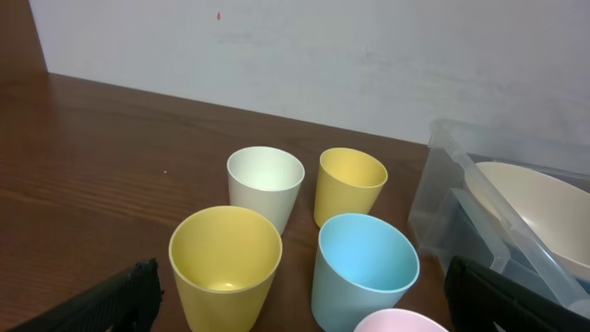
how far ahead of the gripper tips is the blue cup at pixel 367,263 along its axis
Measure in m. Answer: 0.133 m
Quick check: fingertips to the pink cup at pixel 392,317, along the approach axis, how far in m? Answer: 0.054 m
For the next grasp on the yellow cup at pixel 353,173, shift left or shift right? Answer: right
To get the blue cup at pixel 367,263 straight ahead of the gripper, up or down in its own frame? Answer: down
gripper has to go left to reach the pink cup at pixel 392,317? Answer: no
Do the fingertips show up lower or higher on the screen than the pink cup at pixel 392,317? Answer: higher
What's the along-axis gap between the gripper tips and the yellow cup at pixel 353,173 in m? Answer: 0.253 m
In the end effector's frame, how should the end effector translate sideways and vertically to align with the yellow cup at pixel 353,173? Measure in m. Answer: right: 0.069 m / down: 0.096 m
